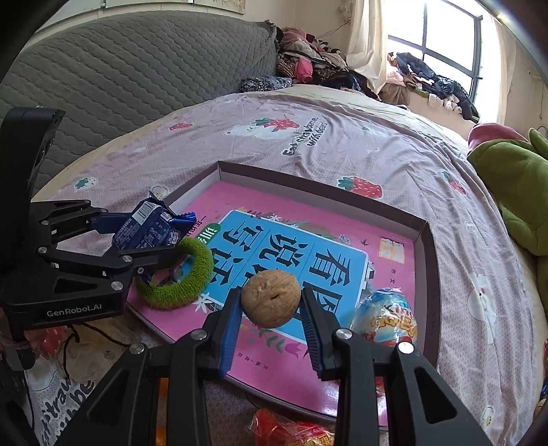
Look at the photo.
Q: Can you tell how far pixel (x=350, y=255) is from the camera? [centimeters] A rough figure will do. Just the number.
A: 21
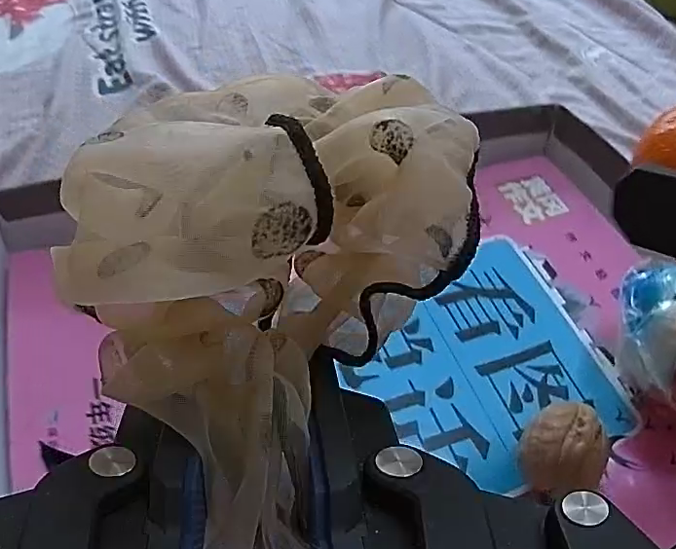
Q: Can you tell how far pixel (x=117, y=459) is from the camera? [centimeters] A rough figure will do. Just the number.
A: 8
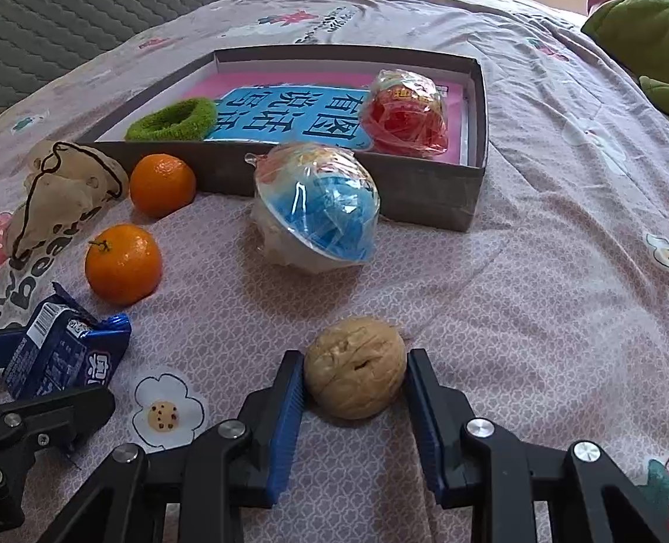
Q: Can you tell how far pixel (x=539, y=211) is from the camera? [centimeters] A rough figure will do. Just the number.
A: 18
